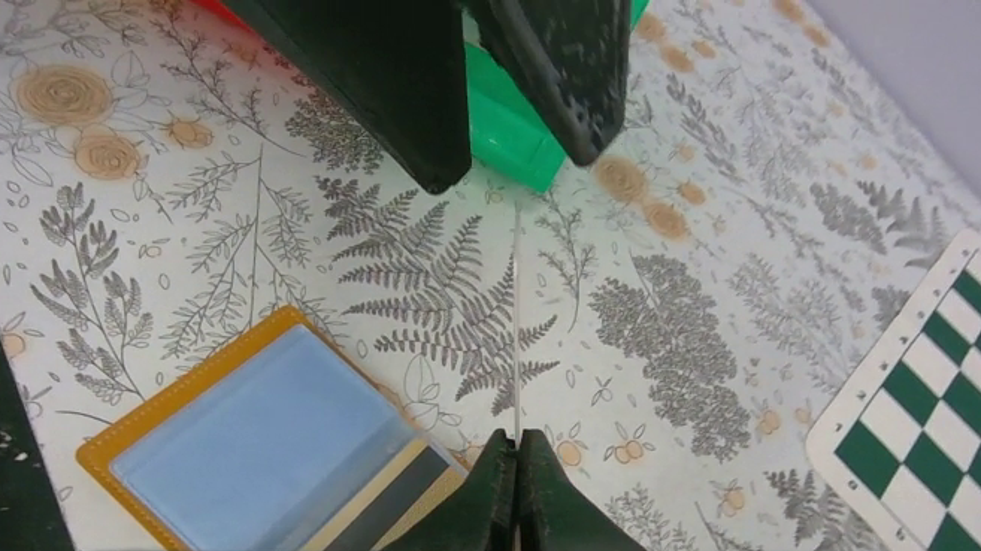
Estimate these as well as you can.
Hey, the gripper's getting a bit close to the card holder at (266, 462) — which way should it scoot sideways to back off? right
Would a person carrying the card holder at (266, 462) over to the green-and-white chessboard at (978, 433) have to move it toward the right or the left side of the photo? right
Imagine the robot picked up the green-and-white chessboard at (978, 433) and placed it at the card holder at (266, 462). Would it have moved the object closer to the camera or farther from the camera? closer
